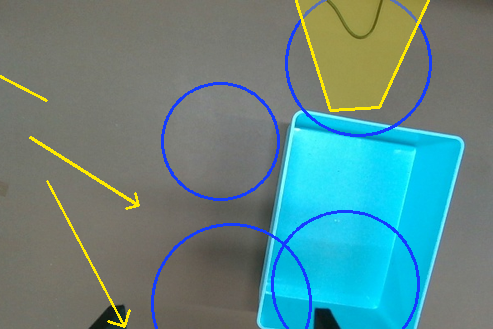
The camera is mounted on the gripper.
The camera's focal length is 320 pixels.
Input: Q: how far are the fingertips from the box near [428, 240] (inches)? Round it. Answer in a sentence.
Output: It's 16 inches.
